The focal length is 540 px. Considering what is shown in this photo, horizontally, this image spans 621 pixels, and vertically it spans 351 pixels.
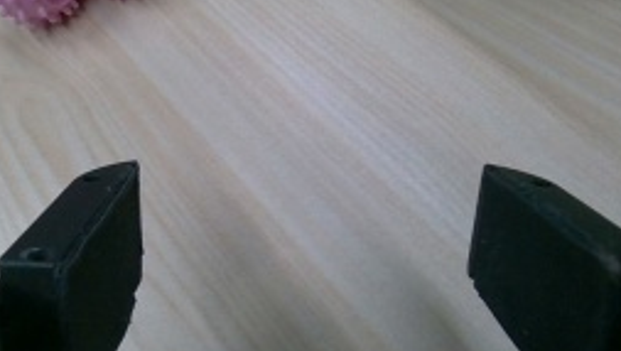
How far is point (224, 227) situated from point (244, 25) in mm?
69

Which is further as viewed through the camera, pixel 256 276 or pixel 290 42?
pixel 290 42

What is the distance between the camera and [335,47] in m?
0.163

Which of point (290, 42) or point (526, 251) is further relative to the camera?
point (290, 42)

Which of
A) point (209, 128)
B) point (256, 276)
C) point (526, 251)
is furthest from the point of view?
point (209, 128)

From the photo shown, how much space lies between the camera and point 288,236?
0.137m

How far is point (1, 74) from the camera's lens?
16.8 cm

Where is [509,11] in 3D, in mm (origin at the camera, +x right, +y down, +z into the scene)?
(58, -49, 163)

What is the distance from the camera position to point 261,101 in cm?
15.6

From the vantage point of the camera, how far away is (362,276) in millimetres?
131

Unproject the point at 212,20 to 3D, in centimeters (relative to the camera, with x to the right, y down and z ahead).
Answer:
(-3.2, -5.1, 17.2)

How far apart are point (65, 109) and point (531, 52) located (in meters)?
0.140

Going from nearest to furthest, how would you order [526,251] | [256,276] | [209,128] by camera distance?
[526,251]
[256,276]
[209,128]

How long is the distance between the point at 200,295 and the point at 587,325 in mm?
87

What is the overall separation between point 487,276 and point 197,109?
3.76 inches

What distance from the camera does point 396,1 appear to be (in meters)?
0.169

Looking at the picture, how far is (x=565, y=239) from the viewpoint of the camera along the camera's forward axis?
0.250ft

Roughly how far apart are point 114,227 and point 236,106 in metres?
0.083

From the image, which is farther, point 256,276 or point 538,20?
point 538,20

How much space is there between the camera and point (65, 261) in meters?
0.063

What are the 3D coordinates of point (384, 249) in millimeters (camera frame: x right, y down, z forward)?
(18, 18, 134)

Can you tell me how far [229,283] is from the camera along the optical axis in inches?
5.22

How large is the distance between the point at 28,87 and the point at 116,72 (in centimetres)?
3.0
